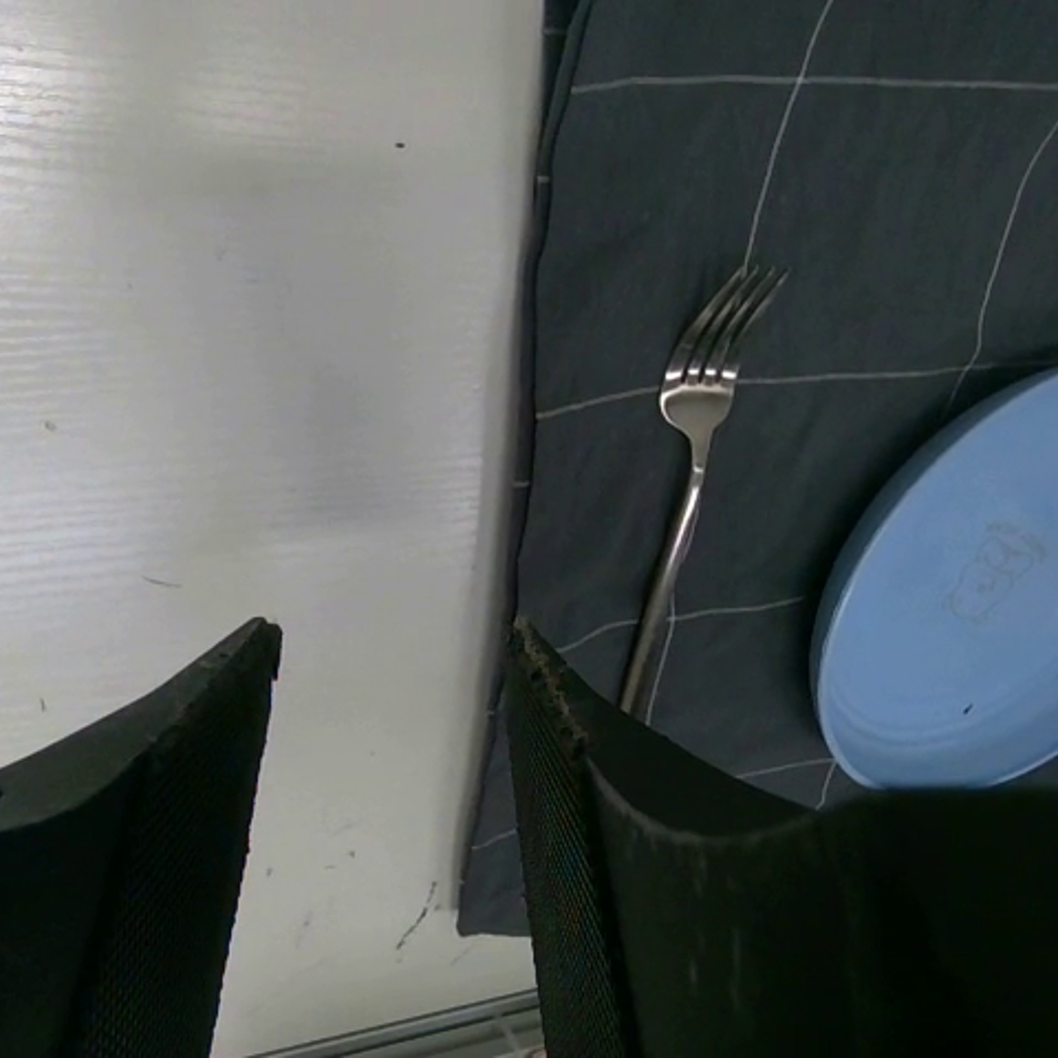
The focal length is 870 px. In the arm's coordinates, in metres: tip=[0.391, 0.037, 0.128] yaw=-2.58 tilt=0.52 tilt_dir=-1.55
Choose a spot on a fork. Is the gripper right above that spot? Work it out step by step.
Fork: pixel (699, 375)
Spot straight below the gripper: (288, 429)
Offset right in the image ≈ 0.130 m
Offset up in the image ≈ 0.009 m
Image right, in the arm's axes = (cos(yaw), sin(yaw)) = (cos(-2.58), sin(-2.58)) = (-0.846, -0.533)
Image up, in the arm's axes = (-sin(yaw), cos(yaw)) = (0.533, -0.846)
Move = offset right × image right + offset up × image up = 0.130 × (-0.846, -0.533) + 0.009 × (0.533, -0.846) = (-0.105, -0.077) m
New position = tip + move = (0.391, 0.037) + (-0.105, -0.077) = (0.286, -0.040) m
Distance to move = √((-0.105)² + (-0.077)²) = 0.130 m
Lined up (within 0.02 m)? 0.130 ≥ 0.02, so no
